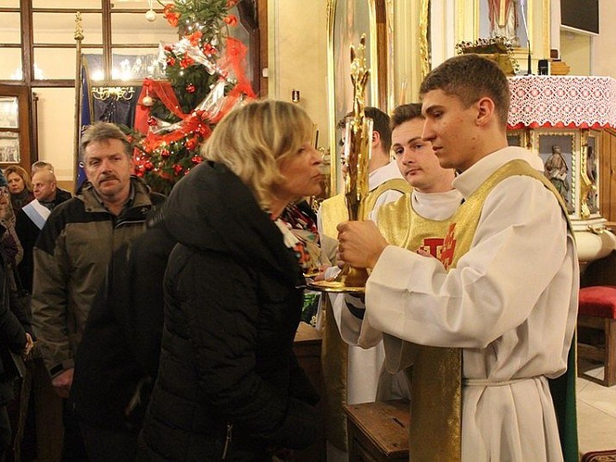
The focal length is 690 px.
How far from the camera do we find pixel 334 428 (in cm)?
328

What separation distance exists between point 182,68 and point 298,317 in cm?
393

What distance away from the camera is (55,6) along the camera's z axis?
1014cm

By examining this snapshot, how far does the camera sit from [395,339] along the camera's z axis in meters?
1.96

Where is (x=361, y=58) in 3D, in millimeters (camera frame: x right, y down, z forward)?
(146, -469, 1871)

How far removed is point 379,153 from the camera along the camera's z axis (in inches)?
128

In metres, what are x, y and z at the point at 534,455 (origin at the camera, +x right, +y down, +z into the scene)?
(0.55, 0.55, 1.69)

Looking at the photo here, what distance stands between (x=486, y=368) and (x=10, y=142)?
9273mm

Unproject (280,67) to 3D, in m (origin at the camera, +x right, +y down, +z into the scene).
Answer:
(-0.35, -2.09, 8.76)

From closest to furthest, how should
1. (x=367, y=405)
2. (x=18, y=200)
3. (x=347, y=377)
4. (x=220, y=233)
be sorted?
(x=220, y=233), (x=367, y=405), (x=347, y=377), (x=18, y=200)

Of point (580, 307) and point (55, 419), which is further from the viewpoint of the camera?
point (580, 307)

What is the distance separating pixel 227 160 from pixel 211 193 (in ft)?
0.38

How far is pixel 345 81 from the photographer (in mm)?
6057

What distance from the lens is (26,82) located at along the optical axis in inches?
396

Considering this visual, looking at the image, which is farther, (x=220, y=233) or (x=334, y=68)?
(x=334, y=68)

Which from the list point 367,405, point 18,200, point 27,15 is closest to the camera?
point 367,405

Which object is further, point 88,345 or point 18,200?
point 18,200

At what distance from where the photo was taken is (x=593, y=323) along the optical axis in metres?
4.71

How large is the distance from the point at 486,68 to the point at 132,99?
4.71 meters

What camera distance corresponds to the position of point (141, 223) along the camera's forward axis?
2.79 meters

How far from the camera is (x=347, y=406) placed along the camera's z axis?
2630 mm

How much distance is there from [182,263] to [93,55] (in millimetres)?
9549

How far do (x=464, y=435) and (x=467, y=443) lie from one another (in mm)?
22
